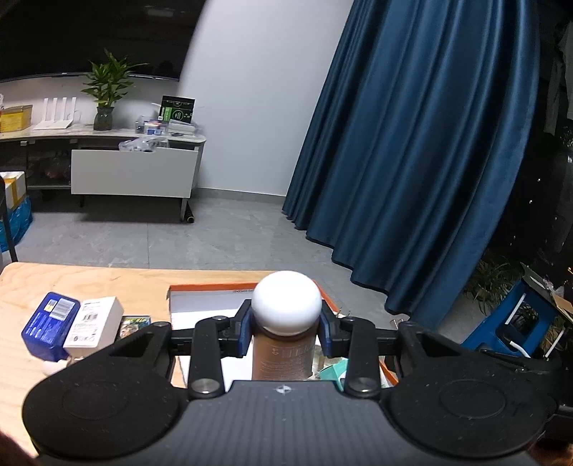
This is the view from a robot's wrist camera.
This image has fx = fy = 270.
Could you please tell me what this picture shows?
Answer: A black gripper is around a container with a rounded white lid, above a white tray or box of items, with small boxes to the left and a blue curtain, a desk and a potted plant in the background.
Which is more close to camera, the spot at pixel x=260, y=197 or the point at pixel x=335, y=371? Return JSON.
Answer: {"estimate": "point at pixel x=335, y=371"}
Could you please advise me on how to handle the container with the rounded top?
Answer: Grip it gently around its body and keep it upright, rather than lifting it by its top.
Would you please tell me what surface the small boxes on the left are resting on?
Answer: They are resting on a light wood-coloured tabletop.
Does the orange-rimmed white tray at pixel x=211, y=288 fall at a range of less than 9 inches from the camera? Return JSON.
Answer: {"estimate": false}
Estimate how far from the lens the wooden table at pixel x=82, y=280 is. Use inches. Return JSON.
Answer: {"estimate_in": 13}
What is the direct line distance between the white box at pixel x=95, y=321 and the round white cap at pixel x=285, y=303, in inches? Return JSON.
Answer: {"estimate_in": 10}
